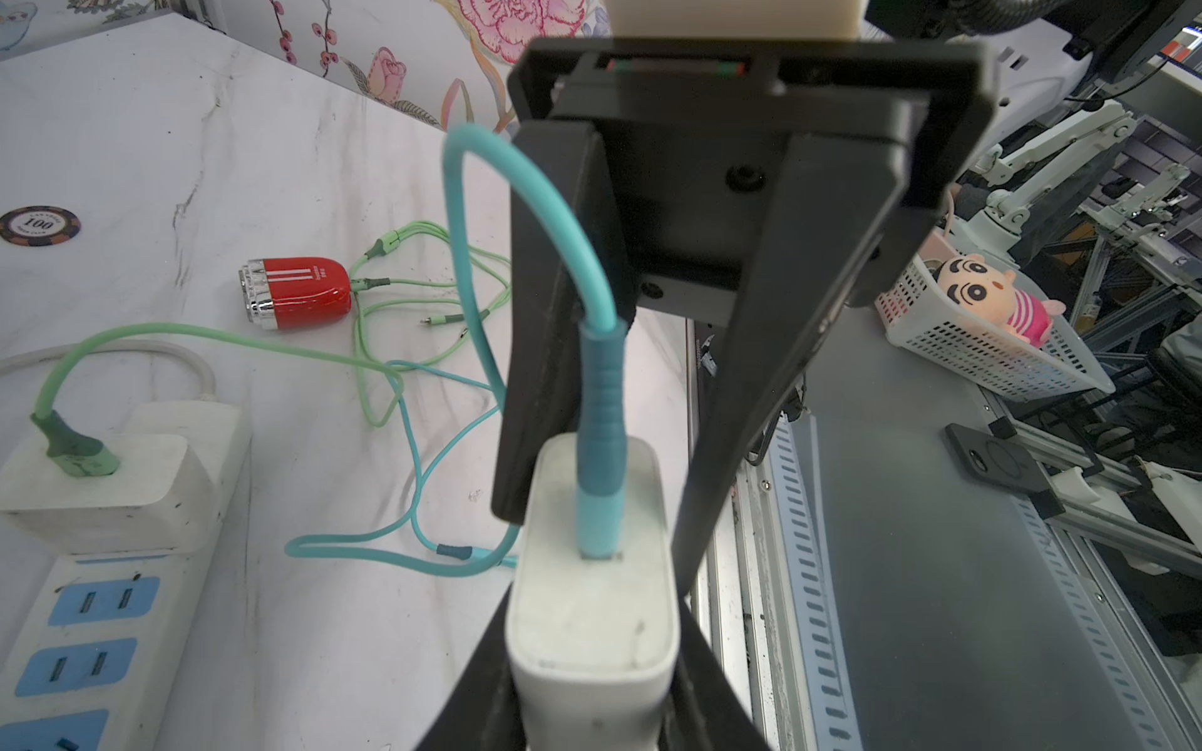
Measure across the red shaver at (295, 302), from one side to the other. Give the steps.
Real size ≈ 5.3 cm
Edges: (293, 257), (297, 329)
Size in the image = √((297 − 293)² + (329 − 257)²) = 72 px
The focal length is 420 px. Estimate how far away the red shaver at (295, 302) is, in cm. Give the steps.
Depth = focal length × real size / size in the image = 420 × 5.3 / 72 = 30.9 cm
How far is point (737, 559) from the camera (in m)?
0.36
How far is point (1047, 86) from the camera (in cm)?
28.5
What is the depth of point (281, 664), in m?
0.22
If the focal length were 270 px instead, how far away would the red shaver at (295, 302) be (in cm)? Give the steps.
Depth = focal length × real size / size in the image = 270 × 5.3 / 72 = 19.9 cm
